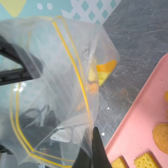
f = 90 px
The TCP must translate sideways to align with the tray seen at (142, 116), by ten centimetres to the right.
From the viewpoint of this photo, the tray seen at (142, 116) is nineteen centimetres away.
